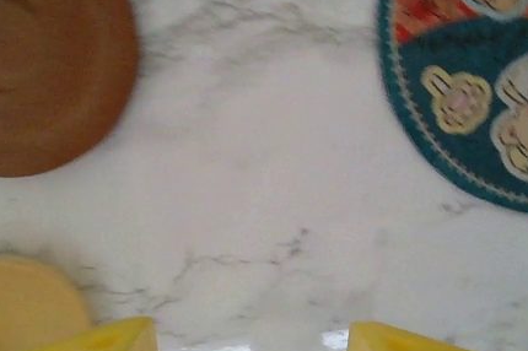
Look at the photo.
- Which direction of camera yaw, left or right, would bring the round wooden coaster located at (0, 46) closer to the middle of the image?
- left
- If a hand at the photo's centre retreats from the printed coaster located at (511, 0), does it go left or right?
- left
